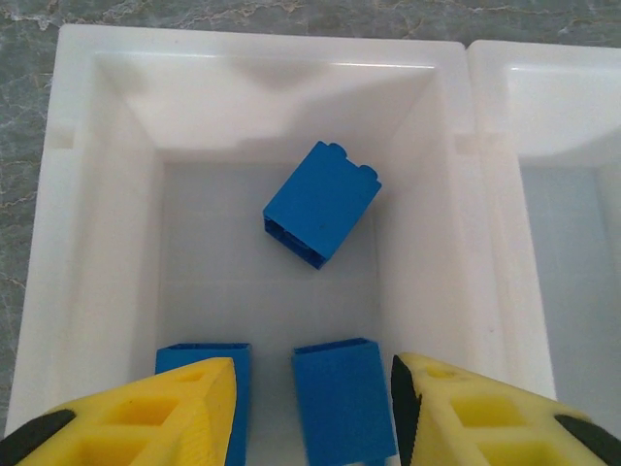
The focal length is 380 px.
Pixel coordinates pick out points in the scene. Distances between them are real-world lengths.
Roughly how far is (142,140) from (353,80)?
0.08 m

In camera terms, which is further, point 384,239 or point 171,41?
point 384,239

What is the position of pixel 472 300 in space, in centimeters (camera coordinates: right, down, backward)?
(4.4, 1.8, -10.0)

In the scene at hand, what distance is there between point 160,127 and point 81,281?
7.0 cm

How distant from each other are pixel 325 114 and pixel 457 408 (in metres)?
0.10

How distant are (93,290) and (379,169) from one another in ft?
0.39

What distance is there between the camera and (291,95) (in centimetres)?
12.8

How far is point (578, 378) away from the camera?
17.6 cm

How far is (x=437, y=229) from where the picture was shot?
0.376 feet

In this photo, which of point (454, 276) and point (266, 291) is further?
point (266, 291)

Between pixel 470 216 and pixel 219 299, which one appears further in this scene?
pixel 219 299

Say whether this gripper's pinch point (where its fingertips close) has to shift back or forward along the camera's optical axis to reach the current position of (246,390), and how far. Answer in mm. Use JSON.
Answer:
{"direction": "forward", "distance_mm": 39}

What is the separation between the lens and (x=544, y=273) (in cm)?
18.5

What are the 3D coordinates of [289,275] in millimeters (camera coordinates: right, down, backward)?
(-7, 19, -173)

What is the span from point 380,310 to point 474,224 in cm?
7.7

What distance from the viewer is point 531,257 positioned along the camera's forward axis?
0.339 ft

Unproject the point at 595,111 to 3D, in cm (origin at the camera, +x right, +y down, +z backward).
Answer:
(11.1, -4.7, -14.5)

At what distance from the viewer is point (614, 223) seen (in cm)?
19.0

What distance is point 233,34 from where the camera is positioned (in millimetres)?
111

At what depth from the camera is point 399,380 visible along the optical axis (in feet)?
0.28

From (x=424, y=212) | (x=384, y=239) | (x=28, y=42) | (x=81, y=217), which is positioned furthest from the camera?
(x=28, y=42)

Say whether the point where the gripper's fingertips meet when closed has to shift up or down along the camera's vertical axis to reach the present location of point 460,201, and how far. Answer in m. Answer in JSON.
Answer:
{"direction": "up", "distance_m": 0.044}

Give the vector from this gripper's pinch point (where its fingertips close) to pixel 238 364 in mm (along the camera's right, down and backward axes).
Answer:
(-25, 11, -39)

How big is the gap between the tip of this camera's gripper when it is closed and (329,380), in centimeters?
4.5

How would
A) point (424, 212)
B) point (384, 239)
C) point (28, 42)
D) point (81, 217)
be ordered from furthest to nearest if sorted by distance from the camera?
point (28, 42), point (384, 239), point (424, 212), point (81, 217)

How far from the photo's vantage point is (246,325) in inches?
6.56
